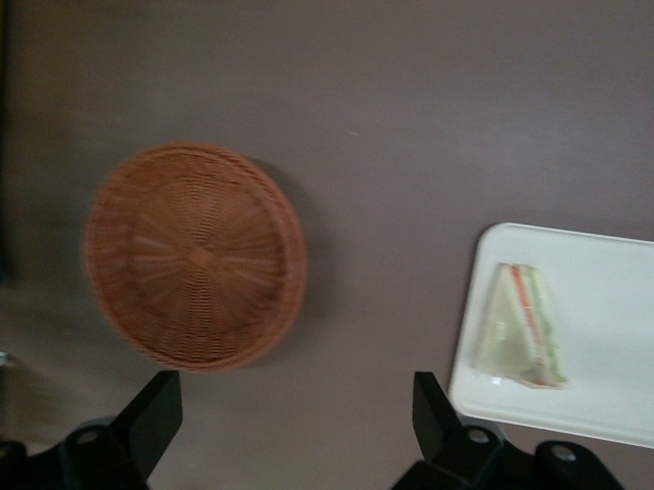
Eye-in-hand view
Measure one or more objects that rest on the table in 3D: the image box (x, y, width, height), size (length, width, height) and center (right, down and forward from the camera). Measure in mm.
1. brown wicker basket: [85, 143, 222, 229], [283, 279, 55], [-166, 17, 518] mm

